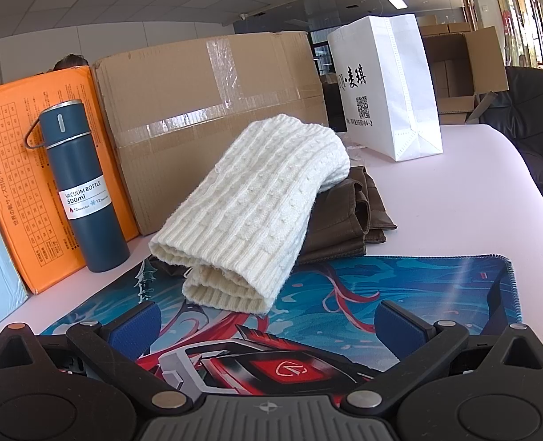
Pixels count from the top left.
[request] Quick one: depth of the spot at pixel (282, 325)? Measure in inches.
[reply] ~8.9 in
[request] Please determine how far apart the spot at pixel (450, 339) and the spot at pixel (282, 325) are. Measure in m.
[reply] ~0.164 m
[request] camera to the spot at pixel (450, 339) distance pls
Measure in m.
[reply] ~0.073 m
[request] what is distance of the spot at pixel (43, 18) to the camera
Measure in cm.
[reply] ~261.7 cm
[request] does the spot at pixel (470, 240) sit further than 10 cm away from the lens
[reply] yes
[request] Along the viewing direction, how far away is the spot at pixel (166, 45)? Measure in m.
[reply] ~0.439 m
